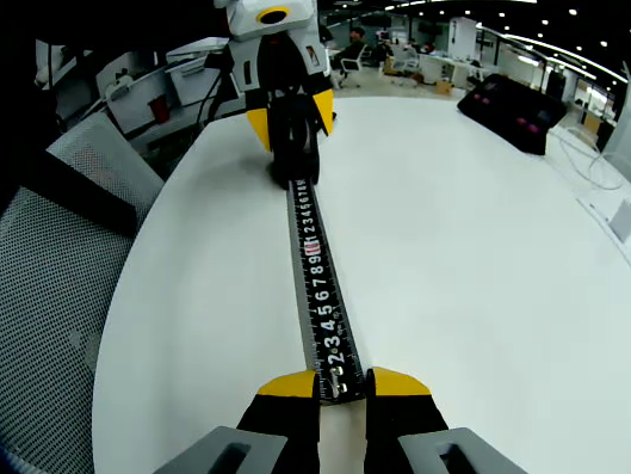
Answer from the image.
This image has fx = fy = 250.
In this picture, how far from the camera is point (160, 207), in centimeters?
Roughly 26.4 centimeters from the viewpoint.
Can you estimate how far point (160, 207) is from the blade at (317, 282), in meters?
About 0.227 meters, straight-line.
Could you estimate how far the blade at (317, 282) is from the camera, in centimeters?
Estimated at 15.8 centimeters.
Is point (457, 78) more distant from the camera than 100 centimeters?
yes
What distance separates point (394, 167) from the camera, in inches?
Maybe 10.4 inches.
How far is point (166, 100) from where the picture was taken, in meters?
I'd estimate 0.958 meters.
